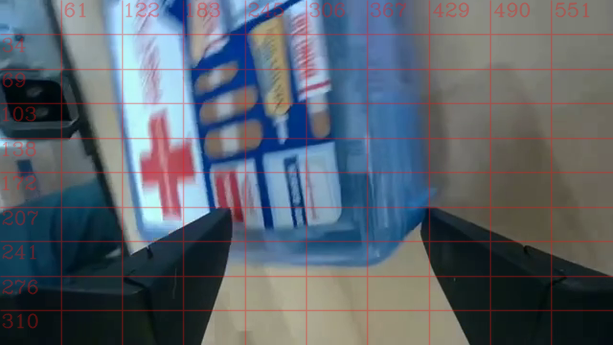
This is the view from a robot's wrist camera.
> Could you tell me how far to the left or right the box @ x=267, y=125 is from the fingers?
2.2 centimetres to the left
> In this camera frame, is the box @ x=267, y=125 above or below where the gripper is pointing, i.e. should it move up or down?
Up
